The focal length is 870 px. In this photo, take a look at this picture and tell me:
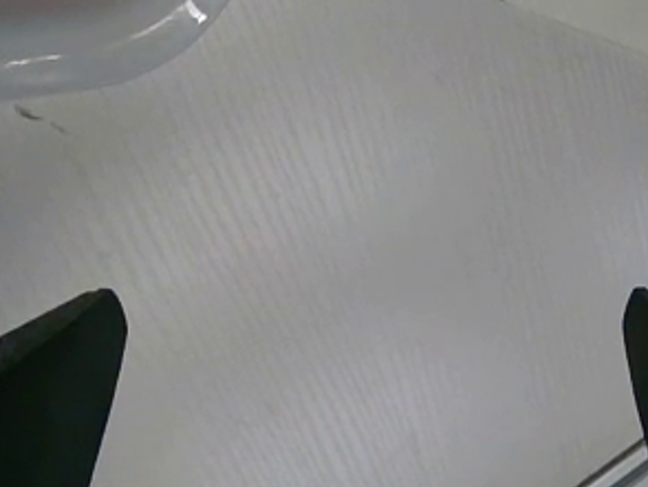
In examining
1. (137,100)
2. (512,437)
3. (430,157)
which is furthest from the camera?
(512,437)

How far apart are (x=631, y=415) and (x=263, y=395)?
20.4 cm

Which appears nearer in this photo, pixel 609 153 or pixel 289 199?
pixel 289 199

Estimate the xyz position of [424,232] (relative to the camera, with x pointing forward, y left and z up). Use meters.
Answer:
(0.333, -0.039, 0.004)

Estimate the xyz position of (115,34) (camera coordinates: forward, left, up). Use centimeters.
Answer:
(16.3, 3.9, 3.9)

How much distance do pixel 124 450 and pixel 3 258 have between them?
0.082m

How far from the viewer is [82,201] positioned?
0.894 feet

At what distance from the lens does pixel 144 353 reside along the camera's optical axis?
298 mm

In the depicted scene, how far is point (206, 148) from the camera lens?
0.934 ft

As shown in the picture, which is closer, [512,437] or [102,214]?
[102,214]

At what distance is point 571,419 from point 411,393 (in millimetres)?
97

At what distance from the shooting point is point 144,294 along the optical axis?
0.955ft

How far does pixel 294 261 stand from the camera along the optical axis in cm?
31.1

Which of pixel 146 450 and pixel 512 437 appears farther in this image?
pixel 512 437

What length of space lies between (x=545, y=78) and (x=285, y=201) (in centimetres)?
11.8

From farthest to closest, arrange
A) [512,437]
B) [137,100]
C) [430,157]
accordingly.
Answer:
[512,437] > [430,157] > [137,100]

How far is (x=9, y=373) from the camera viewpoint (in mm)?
109

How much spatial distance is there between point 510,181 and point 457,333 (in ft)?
0.217

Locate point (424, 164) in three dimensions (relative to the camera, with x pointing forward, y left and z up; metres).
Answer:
(0.323, -0.038, 0.030)

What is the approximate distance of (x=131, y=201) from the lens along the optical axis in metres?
0.279

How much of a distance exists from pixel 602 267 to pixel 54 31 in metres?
0.287

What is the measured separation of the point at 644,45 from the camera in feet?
1.159

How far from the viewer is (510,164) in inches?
13.42
